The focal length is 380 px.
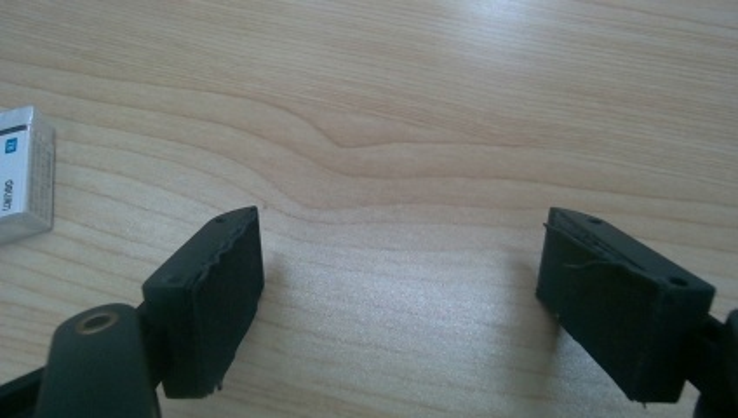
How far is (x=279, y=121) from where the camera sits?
0.133 meters

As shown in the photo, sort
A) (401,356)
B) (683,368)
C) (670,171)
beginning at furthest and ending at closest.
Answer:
(670,171) → (401,356) → (683,368)

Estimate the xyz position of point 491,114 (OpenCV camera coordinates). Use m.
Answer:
(0.044, -0.034, 0.135)

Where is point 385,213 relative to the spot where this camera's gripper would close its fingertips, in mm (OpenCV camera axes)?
(-4, -5, 4)

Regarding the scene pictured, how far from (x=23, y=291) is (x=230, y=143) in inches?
2.78

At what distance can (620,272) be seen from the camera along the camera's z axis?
66 mm

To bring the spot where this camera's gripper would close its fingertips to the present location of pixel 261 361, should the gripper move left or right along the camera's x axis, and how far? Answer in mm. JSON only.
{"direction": "left", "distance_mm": 36}

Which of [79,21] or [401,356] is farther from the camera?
[79,21]

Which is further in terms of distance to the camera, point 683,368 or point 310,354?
point 310,354

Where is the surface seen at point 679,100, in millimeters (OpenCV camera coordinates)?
(115, -40, 138)

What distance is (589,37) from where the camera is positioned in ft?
0.508

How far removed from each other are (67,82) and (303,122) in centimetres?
9.4

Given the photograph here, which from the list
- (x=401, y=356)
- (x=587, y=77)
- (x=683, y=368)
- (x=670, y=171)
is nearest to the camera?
(x=683, y=368)

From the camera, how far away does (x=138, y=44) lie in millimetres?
153

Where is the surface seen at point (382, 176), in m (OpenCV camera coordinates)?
(0.004, -0.010, 0.122)

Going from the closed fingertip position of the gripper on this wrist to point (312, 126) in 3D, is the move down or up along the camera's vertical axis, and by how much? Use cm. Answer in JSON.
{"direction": "up", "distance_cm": 3.5}

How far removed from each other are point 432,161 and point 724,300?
0.090 meters

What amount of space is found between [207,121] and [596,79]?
0.145 metres

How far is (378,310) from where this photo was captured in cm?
10.2

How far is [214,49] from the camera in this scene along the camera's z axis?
0.151m

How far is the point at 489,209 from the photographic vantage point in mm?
117

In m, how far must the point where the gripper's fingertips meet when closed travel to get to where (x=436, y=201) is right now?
0.016

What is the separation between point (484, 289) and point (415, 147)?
0.052m

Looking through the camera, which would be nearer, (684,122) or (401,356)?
(401,356)

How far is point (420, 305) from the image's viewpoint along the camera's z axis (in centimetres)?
10.2

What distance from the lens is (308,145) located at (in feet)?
0.420

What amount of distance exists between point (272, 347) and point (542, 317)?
0.235 feet
